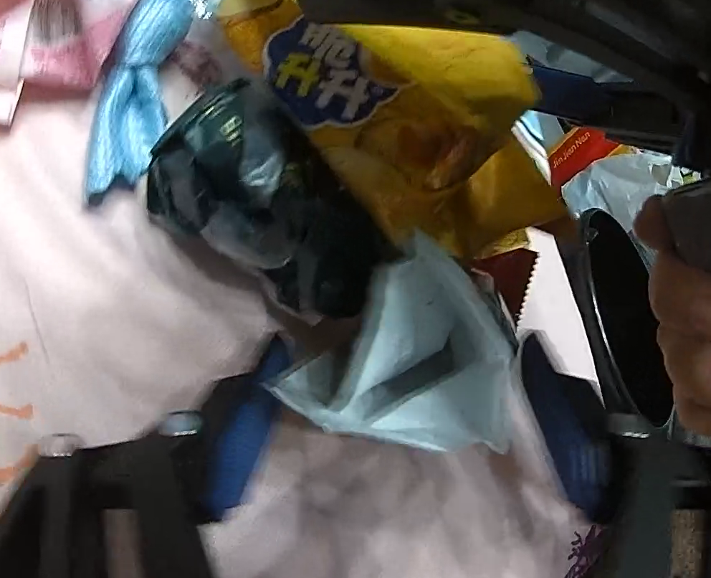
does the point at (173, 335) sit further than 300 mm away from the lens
no
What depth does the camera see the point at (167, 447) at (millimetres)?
74 mm
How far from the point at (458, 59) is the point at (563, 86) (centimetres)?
7.4 cm
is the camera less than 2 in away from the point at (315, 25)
no
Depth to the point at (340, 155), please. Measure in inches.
4.7 in
